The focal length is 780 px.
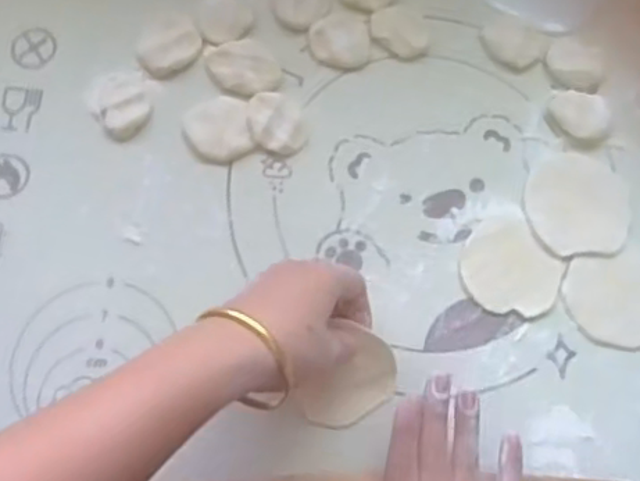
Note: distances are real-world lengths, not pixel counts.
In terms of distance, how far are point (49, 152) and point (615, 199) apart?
38.0cm

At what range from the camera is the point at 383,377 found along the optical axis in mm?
480

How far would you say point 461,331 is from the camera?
0.50 metres

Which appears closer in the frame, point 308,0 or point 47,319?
point 47,319

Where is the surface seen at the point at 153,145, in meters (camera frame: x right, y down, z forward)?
(-0.111, -0.064, 0.519)

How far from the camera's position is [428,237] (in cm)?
51.2

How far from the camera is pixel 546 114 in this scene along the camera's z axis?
534mm

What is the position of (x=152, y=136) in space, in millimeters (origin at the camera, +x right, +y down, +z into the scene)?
(-112, -70, 520)

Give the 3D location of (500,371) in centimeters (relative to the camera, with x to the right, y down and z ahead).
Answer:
(11.2, 8.0, 49.5)

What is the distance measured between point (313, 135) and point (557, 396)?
0.745 ft

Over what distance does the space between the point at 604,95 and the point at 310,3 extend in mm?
219

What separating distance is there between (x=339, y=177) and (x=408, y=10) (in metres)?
0.14

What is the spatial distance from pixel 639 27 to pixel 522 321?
238mm

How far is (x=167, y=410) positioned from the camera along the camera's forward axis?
359 millimetres

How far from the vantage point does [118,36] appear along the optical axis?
53.3 centimetres

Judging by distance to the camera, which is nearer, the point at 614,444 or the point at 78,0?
the point at 614,444

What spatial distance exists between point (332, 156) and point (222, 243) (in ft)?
0.31

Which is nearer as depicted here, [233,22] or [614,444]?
[614,444]

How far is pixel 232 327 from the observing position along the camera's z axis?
15.04 inches

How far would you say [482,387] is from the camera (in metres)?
0.49

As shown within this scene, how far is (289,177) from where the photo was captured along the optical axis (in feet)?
1.70
